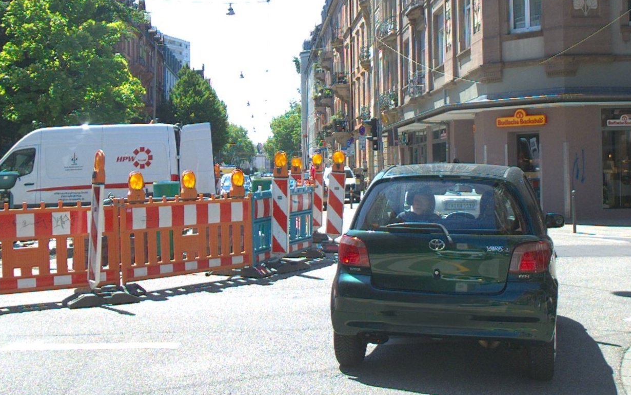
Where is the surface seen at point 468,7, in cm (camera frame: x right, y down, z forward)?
(520, -615, 2816)

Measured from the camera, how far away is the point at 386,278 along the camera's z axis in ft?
18.7

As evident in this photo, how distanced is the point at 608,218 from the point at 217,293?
14.7 metres

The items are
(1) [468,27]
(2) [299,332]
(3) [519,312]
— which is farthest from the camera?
(1) [468,27]

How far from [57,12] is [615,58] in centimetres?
1872

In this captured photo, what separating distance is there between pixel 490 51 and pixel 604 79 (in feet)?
11.0

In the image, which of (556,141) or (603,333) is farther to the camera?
(556,141)

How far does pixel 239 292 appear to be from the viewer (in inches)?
389

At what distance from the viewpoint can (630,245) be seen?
15158mm

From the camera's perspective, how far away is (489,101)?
23523 millimetres

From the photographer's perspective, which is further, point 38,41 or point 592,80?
point 38,41

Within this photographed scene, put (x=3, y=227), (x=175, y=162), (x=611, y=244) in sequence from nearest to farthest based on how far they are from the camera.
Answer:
(x=3, y=227), (x=611, y=244), (x=175, y=162)

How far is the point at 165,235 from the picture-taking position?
12394 millimetres

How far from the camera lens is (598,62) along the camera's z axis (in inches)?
920

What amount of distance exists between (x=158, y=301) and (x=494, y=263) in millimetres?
4975

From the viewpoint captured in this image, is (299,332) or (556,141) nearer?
(299,332)

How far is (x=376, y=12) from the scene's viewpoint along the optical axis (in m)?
48.4

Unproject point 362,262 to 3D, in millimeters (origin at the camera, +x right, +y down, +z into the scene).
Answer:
(333, 440, 5909)

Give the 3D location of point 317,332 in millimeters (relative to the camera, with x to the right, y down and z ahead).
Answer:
(16, 1170, 7629)

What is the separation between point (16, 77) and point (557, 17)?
1745 centimetres

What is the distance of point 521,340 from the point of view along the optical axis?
5.56 m

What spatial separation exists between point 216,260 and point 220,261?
11cm

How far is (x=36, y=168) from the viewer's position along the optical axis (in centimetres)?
2033
